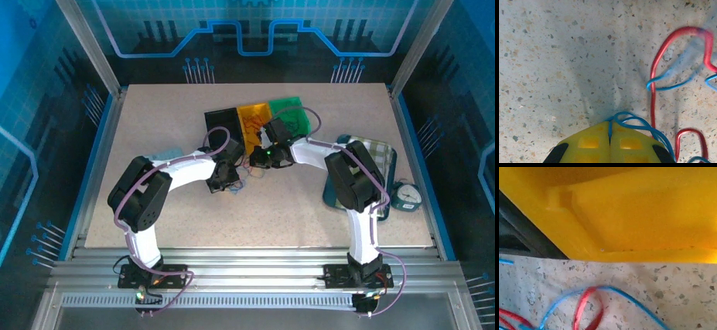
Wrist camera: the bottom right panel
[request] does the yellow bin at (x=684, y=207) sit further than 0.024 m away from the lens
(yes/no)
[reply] yes
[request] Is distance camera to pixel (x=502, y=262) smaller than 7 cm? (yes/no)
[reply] no
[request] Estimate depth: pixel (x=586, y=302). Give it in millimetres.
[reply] around 121 mm
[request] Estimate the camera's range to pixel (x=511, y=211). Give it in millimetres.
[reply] around 68 mm
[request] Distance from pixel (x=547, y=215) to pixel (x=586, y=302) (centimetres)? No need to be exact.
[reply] around 7 cm
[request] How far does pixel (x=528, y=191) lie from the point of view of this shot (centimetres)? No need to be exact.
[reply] around 6 cm
